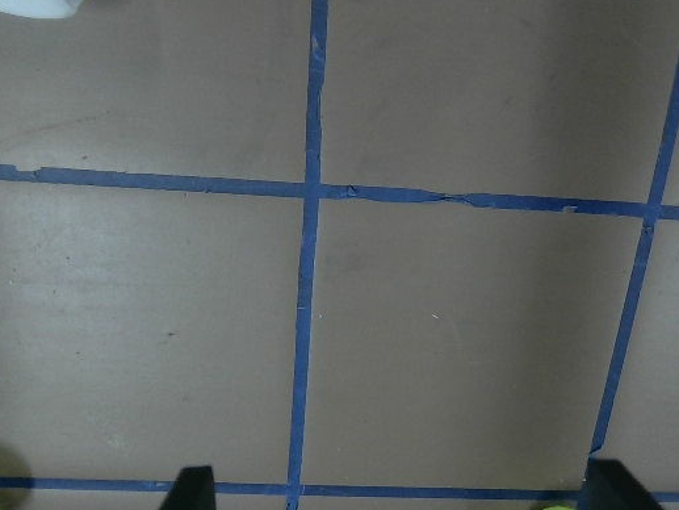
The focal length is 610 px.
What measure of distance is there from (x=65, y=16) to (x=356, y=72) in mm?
179

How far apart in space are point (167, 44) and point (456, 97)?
18.4 cm

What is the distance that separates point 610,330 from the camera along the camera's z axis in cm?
44.6

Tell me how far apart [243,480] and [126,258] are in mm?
195

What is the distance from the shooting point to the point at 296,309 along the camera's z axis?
43.2cm

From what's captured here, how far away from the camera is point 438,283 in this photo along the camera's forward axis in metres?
0.43

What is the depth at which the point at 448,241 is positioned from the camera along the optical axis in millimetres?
420

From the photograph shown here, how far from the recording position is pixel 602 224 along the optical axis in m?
0.42

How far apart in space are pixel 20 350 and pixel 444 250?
30.7cm

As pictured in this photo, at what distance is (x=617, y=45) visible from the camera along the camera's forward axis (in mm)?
384

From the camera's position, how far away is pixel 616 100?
0.39 m

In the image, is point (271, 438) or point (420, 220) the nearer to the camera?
point (420, 220)

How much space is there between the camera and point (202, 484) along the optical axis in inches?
5.35

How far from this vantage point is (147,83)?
15.04 inches

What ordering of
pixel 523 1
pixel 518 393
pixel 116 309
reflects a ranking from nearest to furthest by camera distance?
pixel 523 1 → pixel 116 309 → pixel 518 393

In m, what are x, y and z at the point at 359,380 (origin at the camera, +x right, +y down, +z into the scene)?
(0.015, 0.093, 0.451)

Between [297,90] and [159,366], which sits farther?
[159,366]

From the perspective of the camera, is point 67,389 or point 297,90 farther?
point 67,389

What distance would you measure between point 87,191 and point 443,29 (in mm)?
251

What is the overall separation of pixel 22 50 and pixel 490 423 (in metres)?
0.41

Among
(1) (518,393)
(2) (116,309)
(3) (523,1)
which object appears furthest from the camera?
(1) (518,393)

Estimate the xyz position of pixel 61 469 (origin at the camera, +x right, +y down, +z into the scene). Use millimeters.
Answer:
(-211, 163, 465)

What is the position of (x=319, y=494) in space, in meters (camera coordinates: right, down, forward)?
(-0.015, 0.190, 0.481)
